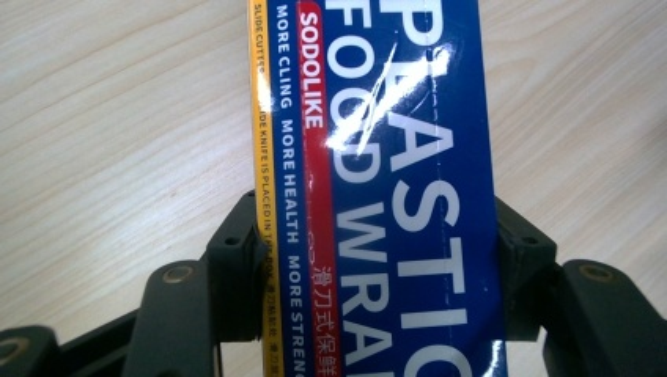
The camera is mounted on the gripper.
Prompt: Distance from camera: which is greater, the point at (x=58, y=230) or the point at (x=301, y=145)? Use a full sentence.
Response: Measured from the camera, the farther of the point at (x=58, y=230) and the point at (x=301, y=145) is the point at (x=58, y=230).

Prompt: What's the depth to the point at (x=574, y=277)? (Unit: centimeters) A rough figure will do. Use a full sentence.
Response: Relative to the camera, the point at (x=574, y=277) sits at a depth of 7 cm.

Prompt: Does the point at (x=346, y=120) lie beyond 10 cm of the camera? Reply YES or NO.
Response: NO.

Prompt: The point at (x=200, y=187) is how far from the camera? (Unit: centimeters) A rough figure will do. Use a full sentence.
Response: The point at (x=200, y=187) lies at roughly 18 cm from the camera.

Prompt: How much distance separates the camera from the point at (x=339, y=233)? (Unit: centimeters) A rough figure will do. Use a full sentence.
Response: The range from the camera to the point at (x=339, y=233) is 8 cm.

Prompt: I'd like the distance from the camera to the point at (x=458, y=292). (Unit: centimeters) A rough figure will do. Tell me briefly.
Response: The scene depth at the point at (x=458, y=292) is 8 cm.

